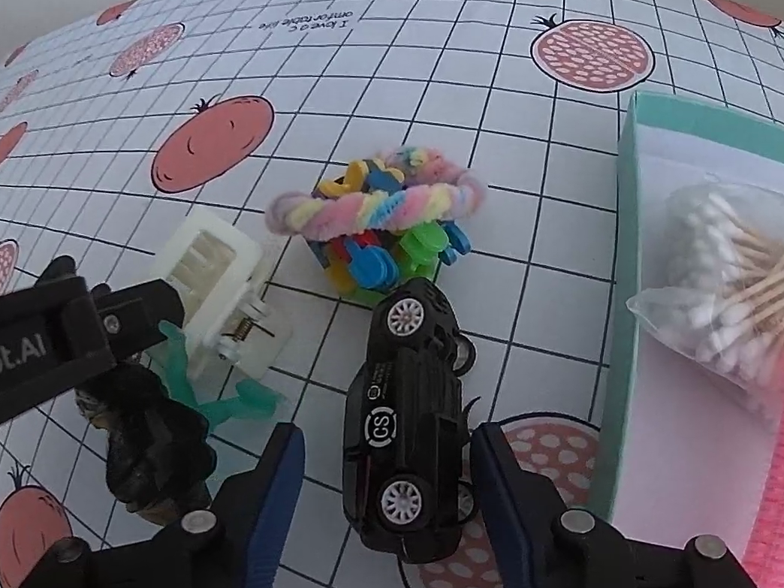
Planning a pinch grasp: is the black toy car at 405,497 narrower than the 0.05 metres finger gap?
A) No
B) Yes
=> B) Yes
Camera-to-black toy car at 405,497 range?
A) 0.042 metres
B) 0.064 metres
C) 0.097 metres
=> C) 0.097 metres
